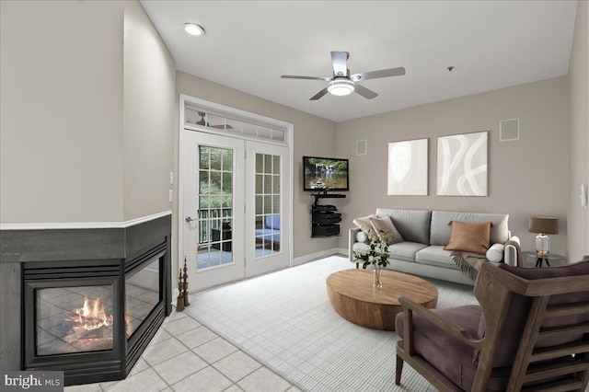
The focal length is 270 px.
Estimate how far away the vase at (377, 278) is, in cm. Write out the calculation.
Endpoints: (377, 265), (378, 288)
Physical span ≈ 24.2 cm
Span in pixels = √((378 - 377)² + (288 - 265)²) = 23 px
Distance from the camera = focal length · physical span / span in pixels = 270 · 24.2 / 23 = 284.1 cm
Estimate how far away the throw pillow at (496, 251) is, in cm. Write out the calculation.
Endpoints: (495, 243), (495, 262)
Physical span ≈ 23.2 cm
Span in pixels = 262 - 243 = 19 px
Distance from the camera = focal length · physical span / span in pixels = 270 · 23.2 / 19 = 329.7 cm
